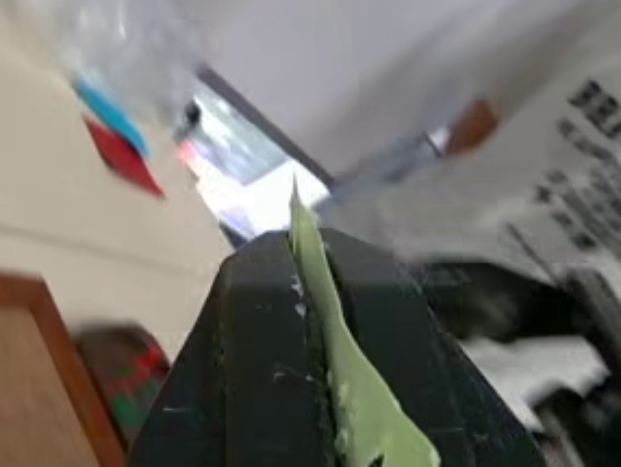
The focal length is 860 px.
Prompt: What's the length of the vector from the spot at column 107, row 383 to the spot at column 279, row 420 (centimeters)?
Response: From the spot at column 107, row 383 to the spot at column 279, row 420 it is 32.5 cm.

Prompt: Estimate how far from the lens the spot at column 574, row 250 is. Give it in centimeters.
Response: The camera is separated from the spot at column 574, row 250 by 92.0 cm.

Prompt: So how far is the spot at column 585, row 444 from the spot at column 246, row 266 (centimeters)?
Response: From the spot at column 585, row 444 to the spot at column 246, row 266 it is 20.4 cm.

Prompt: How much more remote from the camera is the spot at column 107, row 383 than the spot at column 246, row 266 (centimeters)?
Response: How much farther the spot at column 107, row 383 is than the spot at column 246, row 266 from the camera: 29.3 cm.

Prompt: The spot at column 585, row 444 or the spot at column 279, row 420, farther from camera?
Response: Between the spot at column 585, row 444 and the spot at column 279, row 420, the greater distance from the camera belongs to the spot at column 585, row 444.

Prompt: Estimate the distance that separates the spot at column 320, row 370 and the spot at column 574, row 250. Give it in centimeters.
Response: The real-world distance between the spot at column 320, row 370 and the spot at column 574, row 250 is approximately 89.0 cm.

